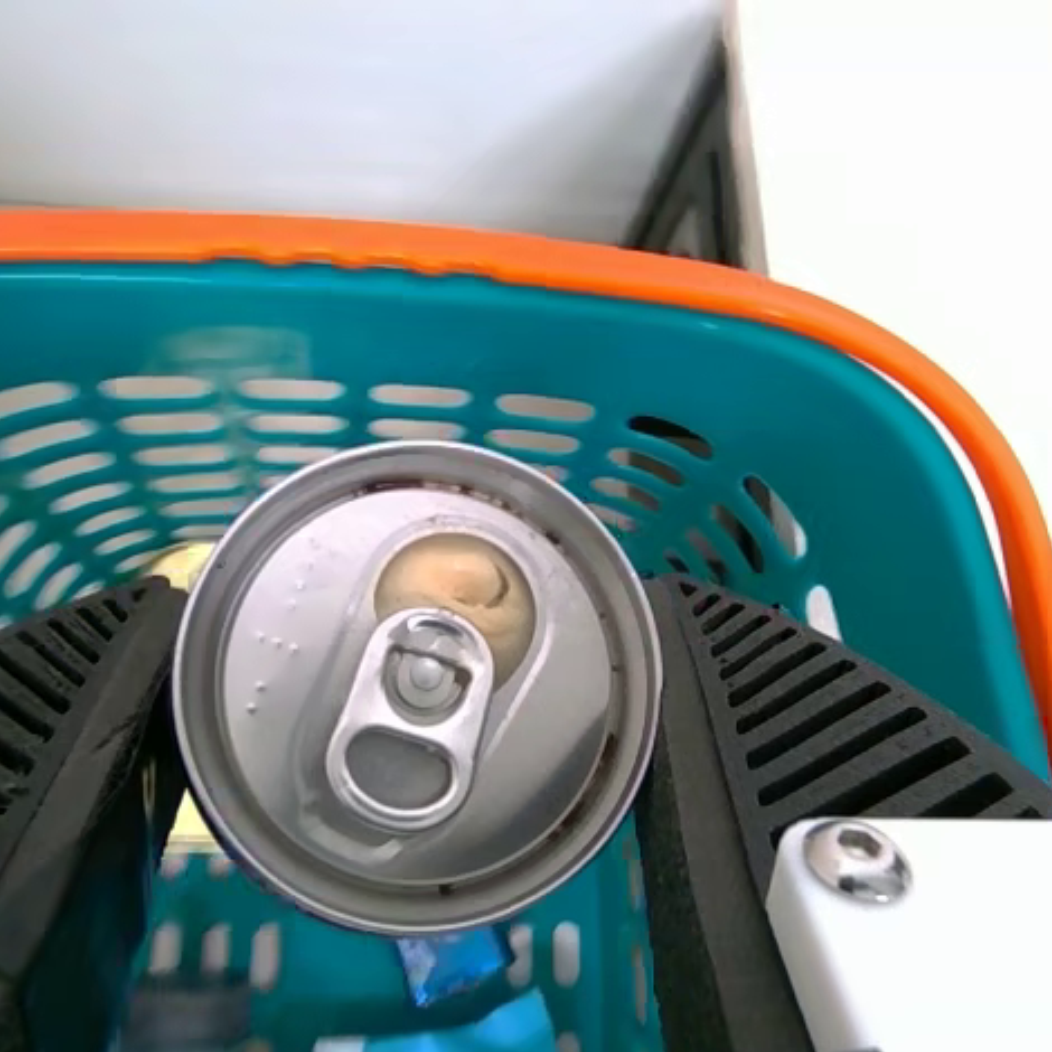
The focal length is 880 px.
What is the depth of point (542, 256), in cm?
19.3
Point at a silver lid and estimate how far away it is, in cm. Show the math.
Pixel: (285, 715)
Opposite edges: (417, 442), (417, 932)
Apparent size = 932 − 442 = 490 px
True size ≈ 5.6 cm
Distance = focal length × true size / apparent size = 880 × 5.6 / 490 = 10.1 cm
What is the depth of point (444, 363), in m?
0.218
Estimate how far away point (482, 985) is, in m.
0.311
